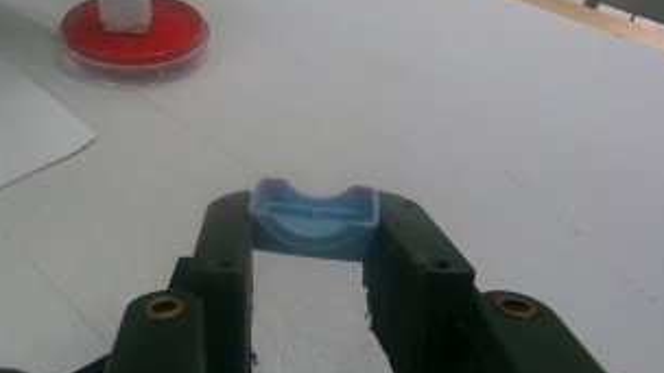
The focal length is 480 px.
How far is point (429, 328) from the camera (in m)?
0.067
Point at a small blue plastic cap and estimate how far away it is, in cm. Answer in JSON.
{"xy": [317, 227], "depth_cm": 8.3}
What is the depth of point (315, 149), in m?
0.220
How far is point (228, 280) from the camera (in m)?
0.064
